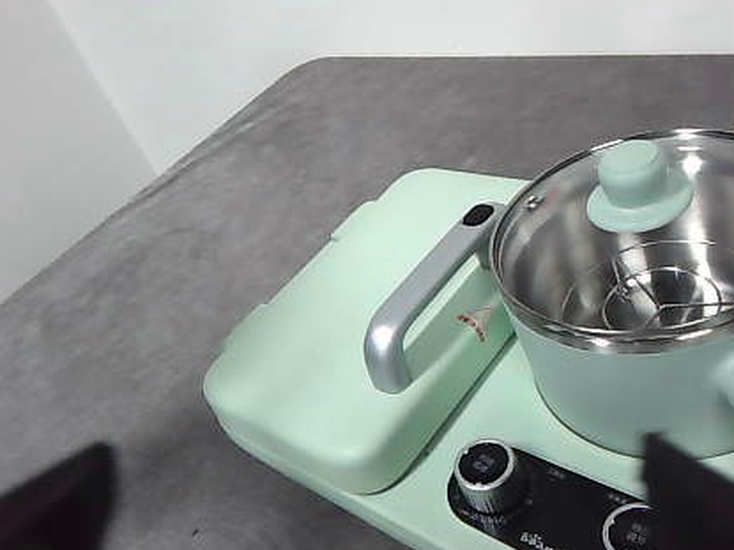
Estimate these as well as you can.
Q: Estimate depth: point [676, 464]. Tell me briefly.
A: Roughly 0.109 m from the viewpoint.
Q: Quick one: how much further out is point [563, 170] than point [61, 465]? Tell me briefly.
A: About 0.333 m further away.
Q: I'd like to know which is nearer the camera: point [579, 549] or point [161, 469]. Tell me briefly.
A: Should be point [579, 549].
